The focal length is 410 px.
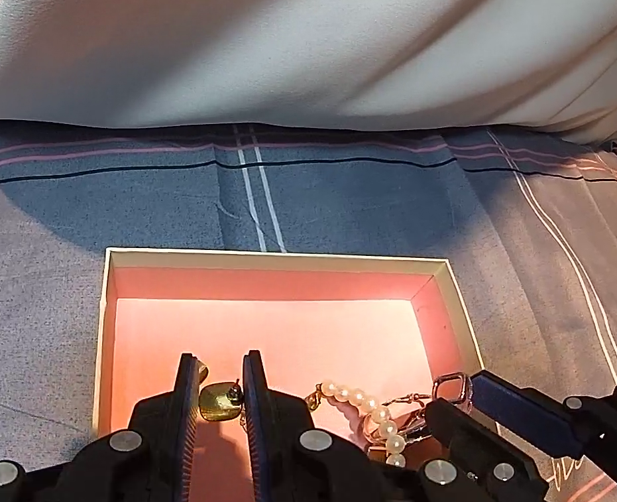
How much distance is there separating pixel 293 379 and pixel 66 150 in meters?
0.235

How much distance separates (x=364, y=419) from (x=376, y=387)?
0.025 metres

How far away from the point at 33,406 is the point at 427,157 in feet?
1.218

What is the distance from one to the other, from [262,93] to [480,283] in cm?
21.3

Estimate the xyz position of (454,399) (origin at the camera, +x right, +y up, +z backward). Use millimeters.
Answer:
(61, -58, -149)

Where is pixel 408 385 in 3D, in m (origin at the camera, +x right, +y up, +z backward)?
(0.065, -0.082, -0.239)

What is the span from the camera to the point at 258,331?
23.0cm

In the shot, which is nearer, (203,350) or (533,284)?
(203,350)

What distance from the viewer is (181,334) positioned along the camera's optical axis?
214 mm

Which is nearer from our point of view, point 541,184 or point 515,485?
point 515,485

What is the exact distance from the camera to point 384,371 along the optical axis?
23.9 centimetres

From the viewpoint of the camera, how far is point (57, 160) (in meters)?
0.258

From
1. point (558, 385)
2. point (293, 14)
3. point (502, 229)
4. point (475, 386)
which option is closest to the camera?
point (475, 386)

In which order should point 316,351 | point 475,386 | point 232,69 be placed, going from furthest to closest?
point 316,351
point 232,69
point 475,386

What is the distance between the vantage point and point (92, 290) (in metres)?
0.210

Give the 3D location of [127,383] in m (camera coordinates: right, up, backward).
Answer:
(-0.092, -0.070, -0.188)

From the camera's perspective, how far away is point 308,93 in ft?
0.742

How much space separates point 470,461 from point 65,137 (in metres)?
0.331

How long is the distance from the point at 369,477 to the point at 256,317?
6.72 inches

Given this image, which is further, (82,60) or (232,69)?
(232,69)

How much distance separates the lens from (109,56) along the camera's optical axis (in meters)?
0.164

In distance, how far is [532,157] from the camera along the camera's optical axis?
446 millimetres

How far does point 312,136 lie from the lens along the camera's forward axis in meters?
0.339
